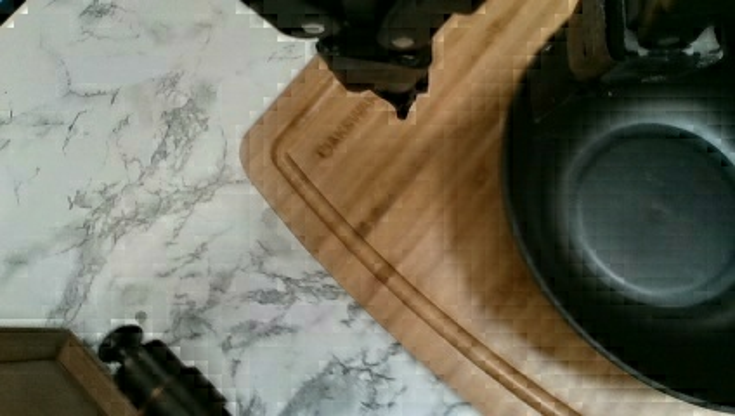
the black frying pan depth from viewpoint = 264mm
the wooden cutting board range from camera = 269mm
